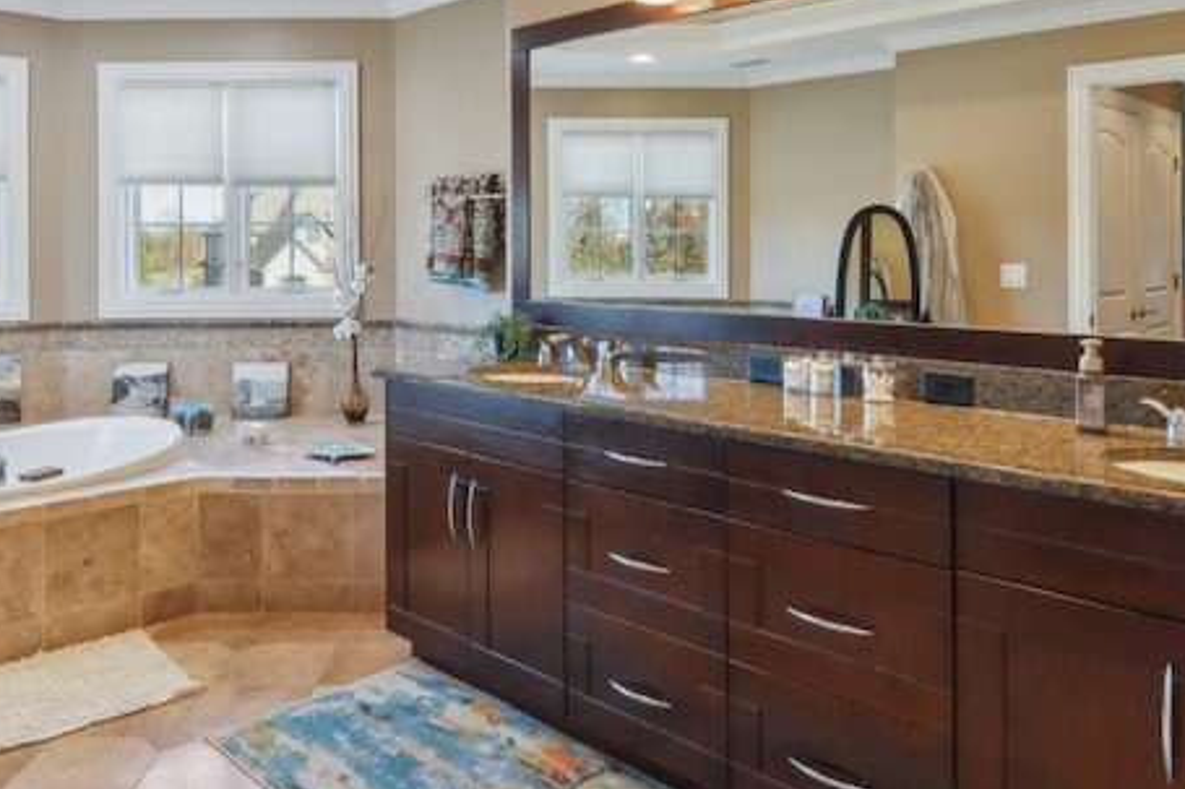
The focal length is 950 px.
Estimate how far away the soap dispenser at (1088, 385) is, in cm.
206.4
